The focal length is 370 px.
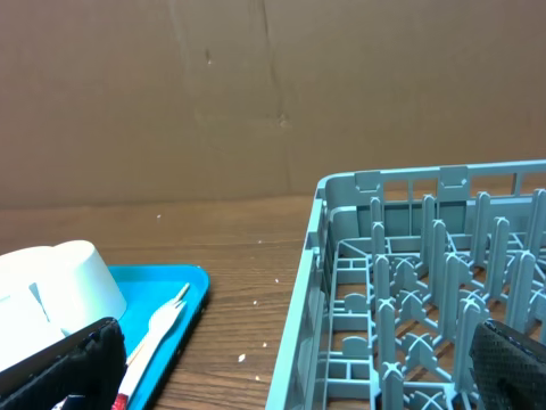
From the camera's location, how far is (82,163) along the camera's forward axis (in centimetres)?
73.5

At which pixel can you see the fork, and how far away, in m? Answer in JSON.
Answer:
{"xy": [159, 330], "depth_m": 0.369}

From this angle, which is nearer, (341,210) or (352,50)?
(341,210)

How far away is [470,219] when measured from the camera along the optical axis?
411 millimetres

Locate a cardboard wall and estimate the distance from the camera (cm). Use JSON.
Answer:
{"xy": [278, 92], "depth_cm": 58.3}

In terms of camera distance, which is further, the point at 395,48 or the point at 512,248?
the point at 395,48

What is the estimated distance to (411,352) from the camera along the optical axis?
28.9 cm

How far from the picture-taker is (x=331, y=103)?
0.57 metres

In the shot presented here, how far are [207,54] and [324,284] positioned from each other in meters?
0.42

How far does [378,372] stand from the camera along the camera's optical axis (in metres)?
0.28

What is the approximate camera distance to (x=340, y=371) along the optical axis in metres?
0.29

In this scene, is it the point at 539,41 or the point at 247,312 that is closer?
the point at 247,312

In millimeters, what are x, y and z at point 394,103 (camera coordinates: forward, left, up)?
(548, -185, 155)

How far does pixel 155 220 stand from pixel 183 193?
8.0 cm

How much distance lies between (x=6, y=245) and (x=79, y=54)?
34.7 centimetres

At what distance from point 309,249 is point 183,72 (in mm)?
437

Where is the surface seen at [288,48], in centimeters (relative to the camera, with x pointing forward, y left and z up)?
(55.0, -2.4, 23.4)

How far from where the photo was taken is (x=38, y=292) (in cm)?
40.6

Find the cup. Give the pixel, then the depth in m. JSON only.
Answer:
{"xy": [67, 284], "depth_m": 0.371}

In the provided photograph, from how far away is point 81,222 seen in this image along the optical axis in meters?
0.70
